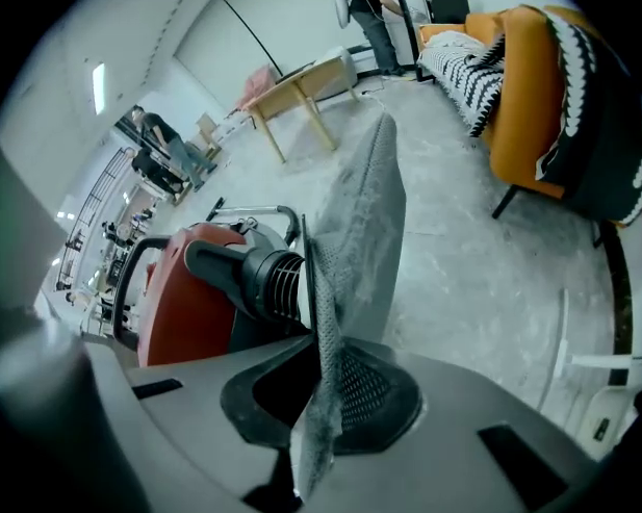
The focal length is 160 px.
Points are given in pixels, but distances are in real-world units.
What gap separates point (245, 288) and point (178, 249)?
0.07 meters

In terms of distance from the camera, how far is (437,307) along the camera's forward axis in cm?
35.1

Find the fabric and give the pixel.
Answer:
(353, 232)

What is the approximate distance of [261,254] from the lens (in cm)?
11.6

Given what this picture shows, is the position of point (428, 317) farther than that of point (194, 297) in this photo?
Yes

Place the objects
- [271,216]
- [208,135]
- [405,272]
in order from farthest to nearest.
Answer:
[208,135], [271,216], [405,272]

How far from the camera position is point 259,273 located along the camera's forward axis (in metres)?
0.10

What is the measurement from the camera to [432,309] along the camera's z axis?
1.164ft

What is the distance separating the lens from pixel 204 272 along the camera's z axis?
3.71 inches

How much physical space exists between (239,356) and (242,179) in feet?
5.25

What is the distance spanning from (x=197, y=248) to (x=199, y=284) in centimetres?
3.2

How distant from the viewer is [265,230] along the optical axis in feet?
0.81

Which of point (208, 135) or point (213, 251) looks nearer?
point (213, 251)

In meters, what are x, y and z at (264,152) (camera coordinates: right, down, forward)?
(-0.559, -1.042, 1.377)

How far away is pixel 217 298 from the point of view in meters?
0.11

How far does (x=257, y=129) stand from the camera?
7.193ft

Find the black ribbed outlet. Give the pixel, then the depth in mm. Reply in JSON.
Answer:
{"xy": [265, 284], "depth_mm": 100}

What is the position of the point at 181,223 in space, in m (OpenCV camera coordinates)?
(-2.131, -0.529, 1.944)

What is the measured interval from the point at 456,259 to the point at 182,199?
4492 mm
